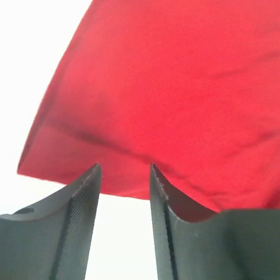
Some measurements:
- how far do I still have to push forward to be even with the red cloth at (197, 87)
In centimeters, please.
- 15.2 cm
- How big is the sideways gap from the hand to the red cloth at (197, 87), and which way? In centimeters, please.
- 8.5 cm to the right
